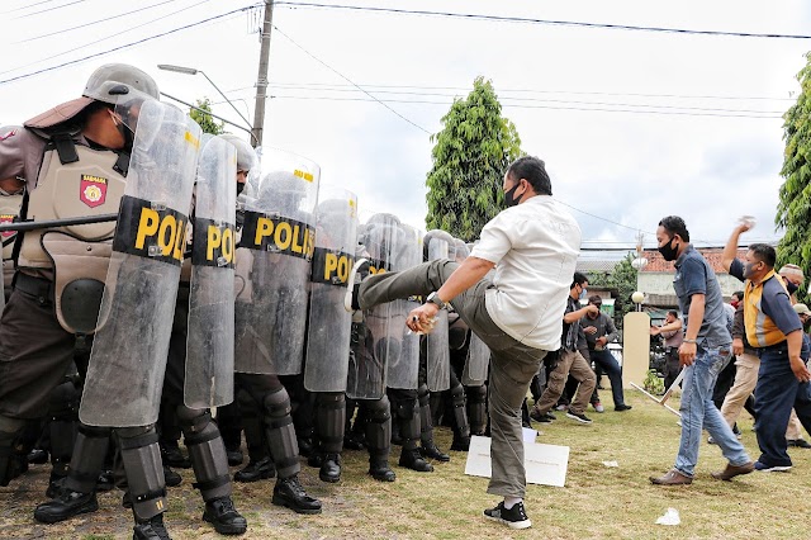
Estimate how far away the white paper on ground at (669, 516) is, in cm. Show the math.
Endpoints: (655, 522), (680, 522)
True size ≈ 14.4 cm
Size in the image = 680 − 655 = 25 px
Focal length ≈ 690 px
Distance = focal length × true size / size in the image = 690 × 14.4 / 25 = 397.4 cm
